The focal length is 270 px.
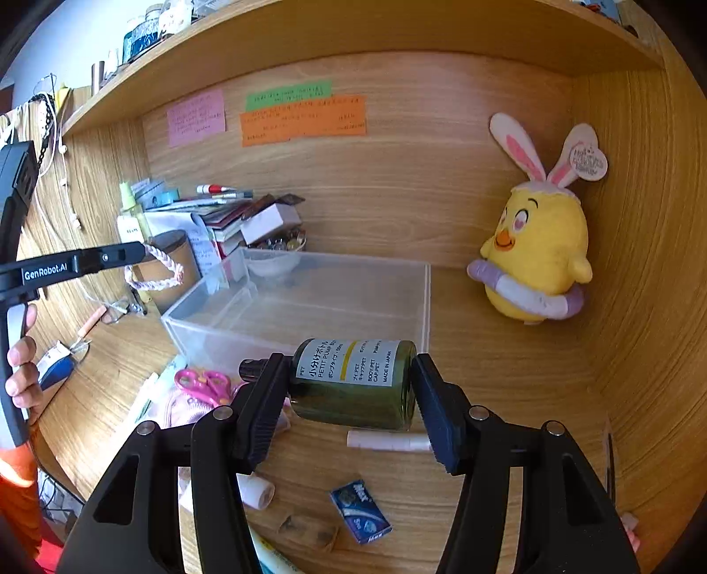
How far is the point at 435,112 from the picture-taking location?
30.4cm

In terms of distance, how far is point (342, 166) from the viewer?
0.381 meters

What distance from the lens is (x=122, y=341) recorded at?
314 millimetres

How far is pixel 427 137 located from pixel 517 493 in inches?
16.69

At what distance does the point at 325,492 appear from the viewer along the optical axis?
170 millimetres

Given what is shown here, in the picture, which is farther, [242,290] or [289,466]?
[242,290]

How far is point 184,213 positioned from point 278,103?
0.217 meters

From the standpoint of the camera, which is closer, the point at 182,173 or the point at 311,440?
the point at 311,440

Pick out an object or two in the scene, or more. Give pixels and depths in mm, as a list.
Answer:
- dark green pump bottle (354, 384): 103 mm
- blue packet (360, 512): 150 mm
- desk (486, 375): 251 mm
- yellow plush chick (537, 261): 241 mm

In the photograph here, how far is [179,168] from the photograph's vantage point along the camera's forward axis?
427mm

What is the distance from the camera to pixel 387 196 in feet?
1.288

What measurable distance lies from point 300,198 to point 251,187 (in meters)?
0.099

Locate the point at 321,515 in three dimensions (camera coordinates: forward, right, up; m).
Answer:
(0.153, -0.020, -0.165)

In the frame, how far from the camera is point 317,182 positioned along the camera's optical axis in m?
0.402

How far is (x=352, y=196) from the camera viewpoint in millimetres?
405

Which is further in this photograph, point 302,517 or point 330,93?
point 330,93

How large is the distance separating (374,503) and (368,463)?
38mm

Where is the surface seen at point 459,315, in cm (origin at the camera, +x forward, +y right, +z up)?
(33.6, 14.5, -2.8)
